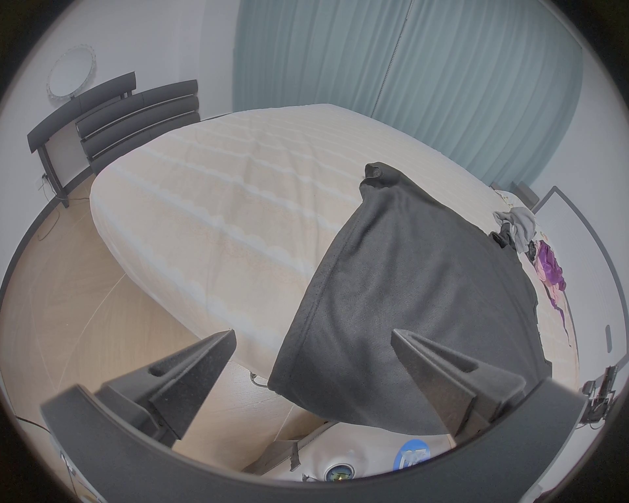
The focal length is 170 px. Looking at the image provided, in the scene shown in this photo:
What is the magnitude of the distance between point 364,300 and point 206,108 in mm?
2352

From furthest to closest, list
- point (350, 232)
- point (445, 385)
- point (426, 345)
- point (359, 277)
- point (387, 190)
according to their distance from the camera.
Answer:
point (387, 190), point (350, 232), point (359, 277), point (426, 345), point (445, 385)

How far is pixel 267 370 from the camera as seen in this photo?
0.434 feet

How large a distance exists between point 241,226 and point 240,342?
12.3 centimetres

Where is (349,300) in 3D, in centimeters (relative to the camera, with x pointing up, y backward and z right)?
(-4.7, -15.7, 3.4)

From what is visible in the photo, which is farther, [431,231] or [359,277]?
[431,231]

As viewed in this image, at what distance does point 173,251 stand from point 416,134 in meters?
1.767

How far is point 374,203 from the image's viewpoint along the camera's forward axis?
9.65 inches

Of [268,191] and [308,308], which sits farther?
[268,191]

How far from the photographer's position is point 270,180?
24.5 centimetres

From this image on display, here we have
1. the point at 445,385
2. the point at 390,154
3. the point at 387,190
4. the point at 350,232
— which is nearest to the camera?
the point at 445,385

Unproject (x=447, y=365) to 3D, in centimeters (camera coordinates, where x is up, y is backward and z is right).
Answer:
(-4.5, -4.7, 5.2)

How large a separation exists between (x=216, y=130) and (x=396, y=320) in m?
0.537

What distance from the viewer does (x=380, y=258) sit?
19.0cm

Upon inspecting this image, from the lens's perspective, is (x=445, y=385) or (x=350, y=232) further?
(x=350, y=232)

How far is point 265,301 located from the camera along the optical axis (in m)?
0.147

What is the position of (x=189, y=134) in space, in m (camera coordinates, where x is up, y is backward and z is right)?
(0.290, -0.308, -0.308)

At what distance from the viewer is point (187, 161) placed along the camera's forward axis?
240 mm

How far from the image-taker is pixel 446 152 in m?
1.126

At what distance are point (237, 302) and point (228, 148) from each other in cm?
31.2

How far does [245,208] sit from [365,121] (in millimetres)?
975

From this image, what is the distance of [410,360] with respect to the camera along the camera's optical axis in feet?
0.221

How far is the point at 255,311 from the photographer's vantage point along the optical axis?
141 millimetres
